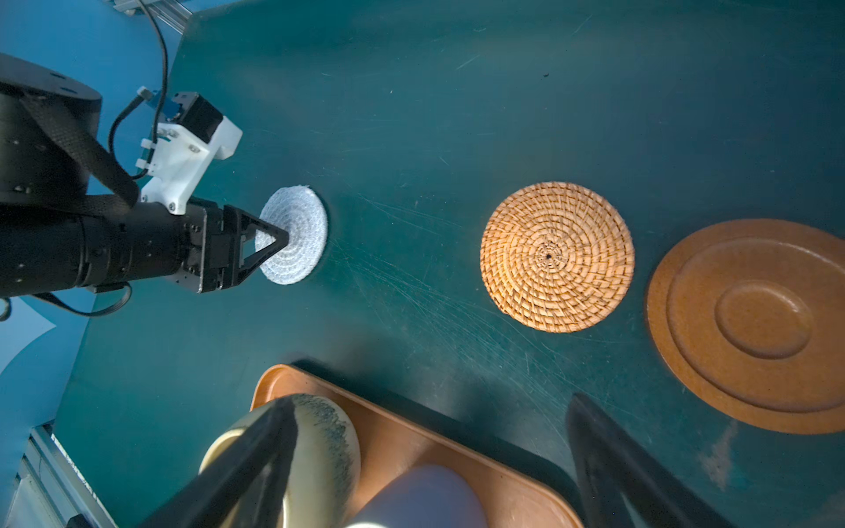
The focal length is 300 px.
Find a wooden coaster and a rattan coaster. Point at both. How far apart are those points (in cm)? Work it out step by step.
Wooden coaster: pixel (746, 288), depth ≈ 17.6 cm
Rattan coaster: pixel (556, 240), depth ≈ 22.6 cm
Offset across the image ≈ 9.6 cm
Depth offset = 22.6 − 17.6 = 5.0 cm
Total distance = √(offset across the image² + depth offset²) = √(9.6² + 5.0²) = 10.8 cm
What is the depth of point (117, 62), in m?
0.487
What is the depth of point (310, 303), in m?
0.312
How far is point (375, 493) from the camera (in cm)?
24.7
